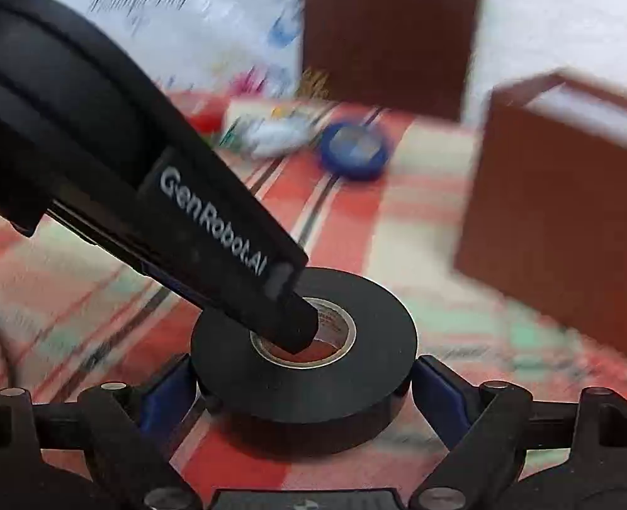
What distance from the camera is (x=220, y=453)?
14.8 cm

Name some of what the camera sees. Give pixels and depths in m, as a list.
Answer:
- black tape roll (298, 364): 0.123 m

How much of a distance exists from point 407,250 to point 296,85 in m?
0.361

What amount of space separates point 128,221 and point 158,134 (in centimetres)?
1.4

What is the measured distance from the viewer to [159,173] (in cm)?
6.7

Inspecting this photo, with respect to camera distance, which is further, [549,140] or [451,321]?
[451,321]

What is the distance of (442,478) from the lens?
62mm

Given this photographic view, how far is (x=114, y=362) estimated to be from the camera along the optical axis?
0.178 meters

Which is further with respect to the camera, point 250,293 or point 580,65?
point 580,65

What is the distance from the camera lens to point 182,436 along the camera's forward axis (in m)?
0.152

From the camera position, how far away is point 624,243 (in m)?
0.181

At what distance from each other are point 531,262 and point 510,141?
0.207 ft

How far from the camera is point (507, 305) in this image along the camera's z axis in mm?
237

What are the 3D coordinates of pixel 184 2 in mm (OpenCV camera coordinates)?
(-170, -333, 536)

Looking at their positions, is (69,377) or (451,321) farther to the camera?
(451,321)

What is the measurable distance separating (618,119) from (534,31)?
237mm

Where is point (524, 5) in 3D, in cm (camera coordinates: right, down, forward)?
(25.3, -29.6, 45.9)

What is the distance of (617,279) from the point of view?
0.622 feet
